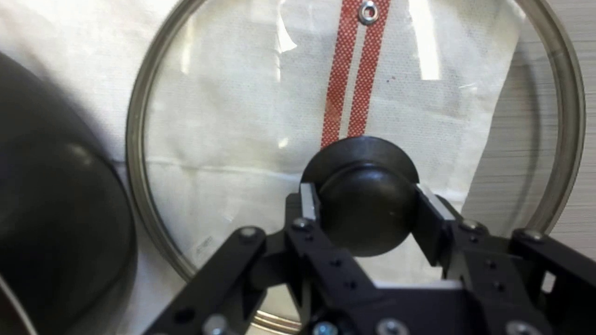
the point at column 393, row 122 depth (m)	0.194
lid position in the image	column 251, row 134
